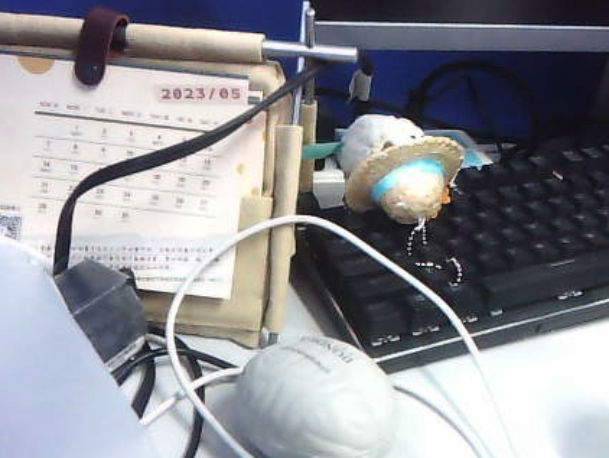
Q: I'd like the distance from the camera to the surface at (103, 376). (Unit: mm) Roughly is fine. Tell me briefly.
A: Looks like 245 mm.
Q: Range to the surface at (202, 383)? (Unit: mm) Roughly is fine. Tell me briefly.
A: Looks like 319 mm.
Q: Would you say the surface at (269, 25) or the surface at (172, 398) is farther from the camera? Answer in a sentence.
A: That's the surface at (269, 25).
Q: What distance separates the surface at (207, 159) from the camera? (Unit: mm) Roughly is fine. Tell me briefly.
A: Maybe 338 mm.
